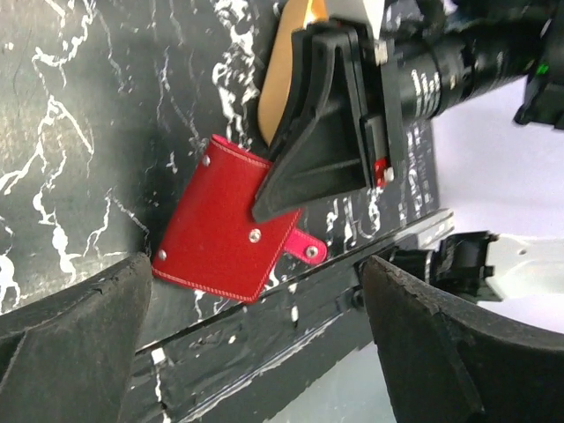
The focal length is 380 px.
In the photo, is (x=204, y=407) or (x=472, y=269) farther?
(x=472, y=269)

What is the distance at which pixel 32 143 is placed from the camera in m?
0.220

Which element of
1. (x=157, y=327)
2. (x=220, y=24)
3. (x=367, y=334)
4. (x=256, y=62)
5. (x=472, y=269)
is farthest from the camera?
(x=367, y=334)

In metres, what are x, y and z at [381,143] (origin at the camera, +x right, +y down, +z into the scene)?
(0.060, -0.042, 0.237)

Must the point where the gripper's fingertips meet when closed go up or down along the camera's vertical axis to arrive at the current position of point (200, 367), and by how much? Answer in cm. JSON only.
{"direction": "down", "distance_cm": 11.1}

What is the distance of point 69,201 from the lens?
9.26 inches

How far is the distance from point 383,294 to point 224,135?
0.248 meters

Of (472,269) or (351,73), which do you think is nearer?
(351,73)

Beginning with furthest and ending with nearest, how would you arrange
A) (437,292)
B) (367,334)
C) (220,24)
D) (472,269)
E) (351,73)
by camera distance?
(367,334) → (472,269) → (220,24) → (351,73) → (437,292)

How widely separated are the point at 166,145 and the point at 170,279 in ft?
0.342

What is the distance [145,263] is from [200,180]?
0.115 m

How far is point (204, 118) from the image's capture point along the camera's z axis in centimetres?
32.0

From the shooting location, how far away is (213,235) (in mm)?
255

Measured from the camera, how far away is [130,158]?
268 mm

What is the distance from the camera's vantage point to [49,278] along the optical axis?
0.224m

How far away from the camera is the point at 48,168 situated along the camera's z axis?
226mm

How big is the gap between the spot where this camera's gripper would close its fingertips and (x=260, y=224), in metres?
0.114

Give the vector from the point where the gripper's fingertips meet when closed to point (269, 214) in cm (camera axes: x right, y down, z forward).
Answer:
(0.2, -1.7, 10.5)

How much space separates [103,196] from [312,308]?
267 millimetres

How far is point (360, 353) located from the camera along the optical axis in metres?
0.506

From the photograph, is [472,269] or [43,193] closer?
[43,193]

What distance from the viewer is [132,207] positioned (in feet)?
0.879

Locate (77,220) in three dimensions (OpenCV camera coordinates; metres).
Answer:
(-0.132, 0.006, 0.239)

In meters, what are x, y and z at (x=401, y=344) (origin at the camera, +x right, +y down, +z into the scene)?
(0.033, 0.037, 0.108)

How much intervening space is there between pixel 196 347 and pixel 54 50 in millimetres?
239

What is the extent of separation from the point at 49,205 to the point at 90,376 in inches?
6.70

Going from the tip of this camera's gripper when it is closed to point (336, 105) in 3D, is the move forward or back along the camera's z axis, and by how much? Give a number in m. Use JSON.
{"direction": "forward", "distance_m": 0.076}
